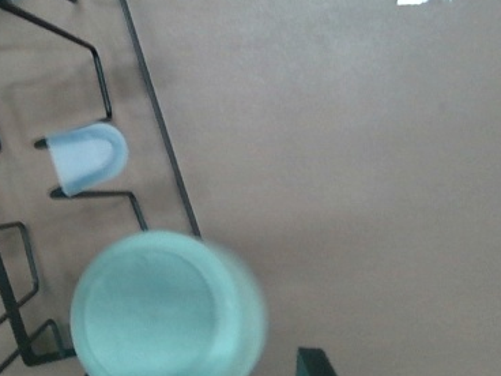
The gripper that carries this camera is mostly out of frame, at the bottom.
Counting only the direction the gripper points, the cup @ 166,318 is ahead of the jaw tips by 2.1 in.
